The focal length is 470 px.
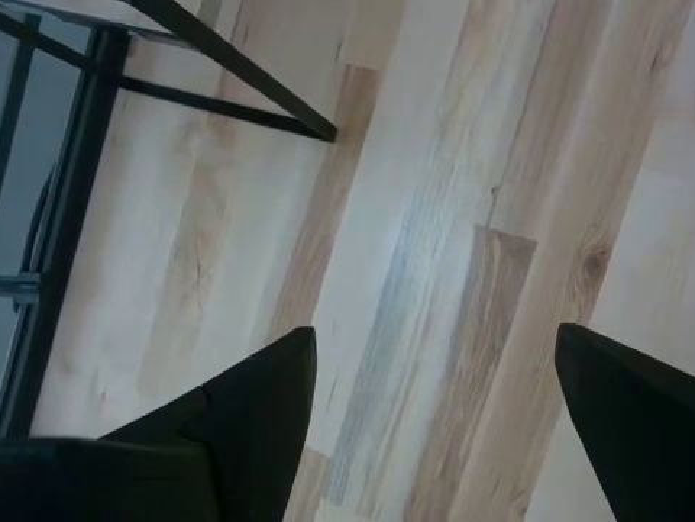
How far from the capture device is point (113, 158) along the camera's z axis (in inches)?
16.00

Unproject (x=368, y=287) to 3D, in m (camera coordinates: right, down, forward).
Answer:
(0.015, 0.018, 0.323)

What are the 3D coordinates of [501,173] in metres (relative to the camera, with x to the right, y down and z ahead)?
(0.099, -0.056, 0.293)

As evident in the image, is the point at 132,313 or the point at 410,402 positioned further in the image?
the point at 132,313

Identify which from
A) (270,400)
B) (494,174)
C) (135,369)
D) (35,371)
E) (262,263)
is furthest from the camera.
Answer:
(35,371)

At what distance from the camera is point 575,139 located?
277 millimetres

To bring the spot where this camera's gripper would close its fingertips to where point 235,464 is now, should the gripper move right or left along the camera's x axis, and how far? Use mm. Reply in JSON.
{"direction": "left", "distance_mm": 36}

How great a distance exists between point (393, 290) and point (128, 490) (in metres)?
0.28

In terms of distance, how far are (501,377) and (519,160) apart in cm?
13.8

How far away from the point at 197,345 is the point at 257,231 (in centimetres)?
10.1

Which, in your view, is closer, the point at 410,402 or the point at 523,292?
the point at 523,292

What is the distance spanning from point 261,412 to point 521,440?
0.26 meters

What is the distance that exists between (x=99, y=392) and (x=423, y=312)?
0.28m

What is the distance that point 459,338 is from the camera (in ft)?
0.98

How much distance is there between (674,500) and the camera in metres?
0.06

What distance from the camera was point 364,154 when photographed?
1.073 ft

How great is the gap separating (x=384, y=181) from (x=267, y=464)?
261 mm

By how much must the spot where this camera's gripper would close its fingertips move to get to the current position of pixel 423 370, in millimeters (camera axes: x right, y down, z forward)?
(30, 52, 199)

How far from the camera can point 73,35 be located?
375 millimetres

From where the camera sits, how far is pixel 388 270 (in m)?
0.32

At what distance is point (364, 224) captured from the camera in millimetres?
326

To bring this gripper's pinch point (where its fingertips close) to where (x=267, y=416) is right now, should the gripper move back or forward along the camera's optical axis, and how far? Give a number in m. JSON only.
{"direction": "back", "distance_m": 0.030}

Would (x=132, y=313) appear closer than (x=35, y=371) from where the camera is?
Yes

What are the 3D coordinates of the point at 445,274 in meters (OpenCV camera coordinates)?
(0.065, 0.009, 0.304)

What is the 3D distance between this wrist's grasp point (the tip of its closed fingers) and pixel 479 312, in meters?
0.20

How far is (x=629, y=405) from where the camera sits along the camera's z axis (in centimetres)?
7.3

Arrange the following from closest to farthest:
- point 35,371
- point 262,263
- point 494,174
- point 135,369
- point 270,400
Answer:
1. point 270,400
2. point 494,174
3. point 262,263
4. point 135,369
5. point 35,371
